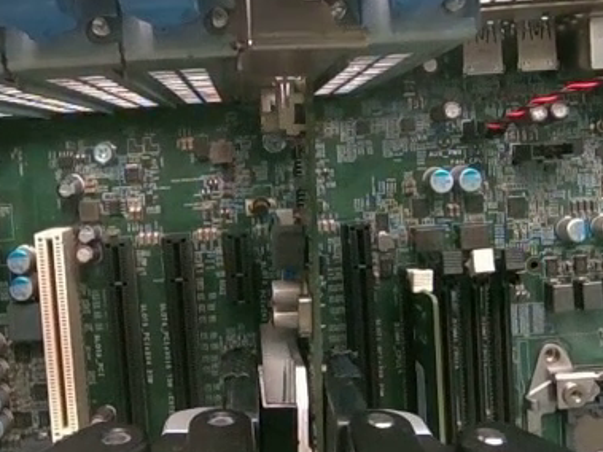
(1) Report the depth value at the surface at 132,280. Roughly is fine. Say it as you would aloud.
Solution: twenty-one centimetres
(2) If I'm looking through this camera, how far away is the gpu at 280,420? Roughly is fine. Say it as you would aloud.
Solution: fourteen centimetres
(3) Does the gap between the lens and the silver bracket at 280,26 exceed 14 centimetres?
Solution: no
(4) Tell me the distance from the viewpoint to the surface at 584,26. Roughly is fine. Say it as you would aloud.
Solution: twenty centimetres
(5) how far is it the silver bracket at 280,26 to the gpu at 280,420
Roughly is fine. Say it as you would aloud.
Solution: eight centimetres
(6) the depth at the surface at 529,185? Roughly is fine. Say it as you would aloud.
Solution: twenty-two centimetres
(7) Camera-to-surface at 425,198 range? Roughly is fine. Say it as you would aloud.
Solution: twenty-two centimetres
